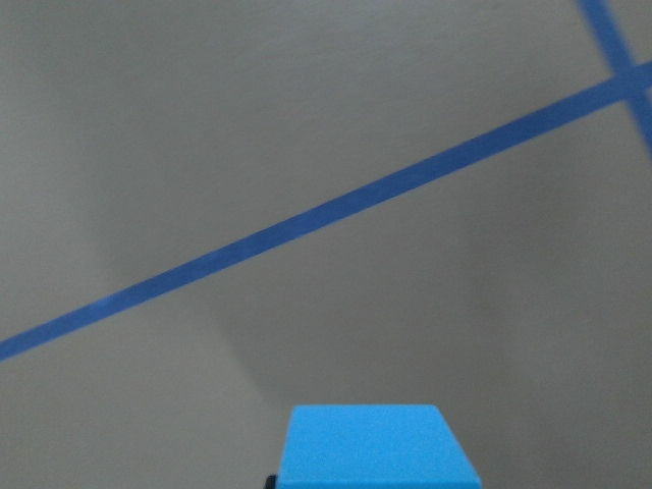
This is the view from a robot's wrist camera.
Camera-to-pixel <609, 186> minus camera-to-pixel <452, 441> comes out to 7.5 centimeters.
